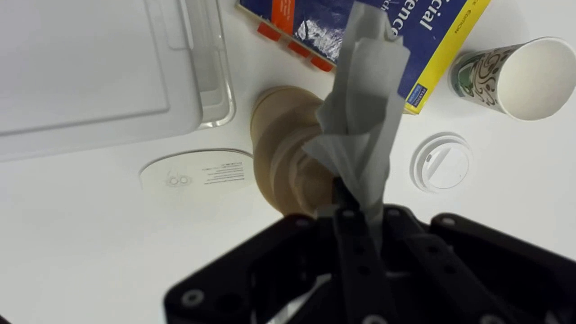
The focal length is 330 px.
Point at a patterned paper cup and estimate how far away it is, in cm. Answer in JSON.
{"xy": [516, 78], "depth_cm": 34.9}
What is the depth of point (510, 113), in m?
0.341
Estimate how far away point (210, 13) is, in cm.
28.4
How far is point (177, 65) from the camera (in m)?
0.278
